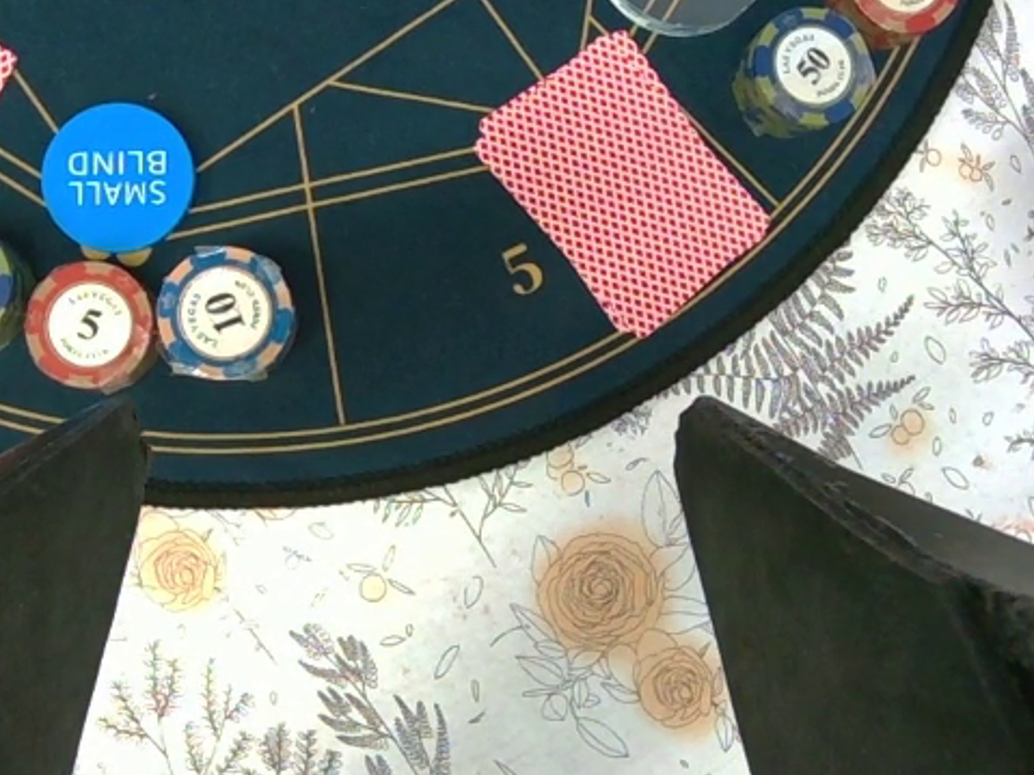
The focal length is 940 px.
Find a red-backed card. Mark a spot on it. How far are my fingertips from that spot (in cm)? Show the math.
Where the fingertips would meet: at (407, 419), depth ≈ 14.9 cm
Red-backed card: at (590, 147), depth ≈ 32.1 cm
Ahead = object depth - fingertip depth = 32.1 - 14.9 = 17.2 cm
Right of the fingertips ≈ 6.2 cm
Down from the fingertips ≈ -7.2 cm
Straight-line distance = sqrt(ahead^2 + right^2 + down^2) = sqrt(17.2^2 + 6.2^2 + (-7.2)^2) = 19.6 cm
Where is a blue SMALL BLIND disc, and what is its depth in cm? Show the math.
Pixel: (119, 162)
Edges: (42, 178), (193, 178)
Apparent span = 193 - 42 = 151 px
Actual span ≈ 5.0 cm
Depth = focal length * actual span / apparent span = 940 * 5.0 / 151 = 31.1 cm
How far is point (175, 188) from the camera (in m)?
0.31
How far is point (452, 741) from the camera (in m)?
0.31
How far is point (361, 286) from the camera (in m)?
0.32
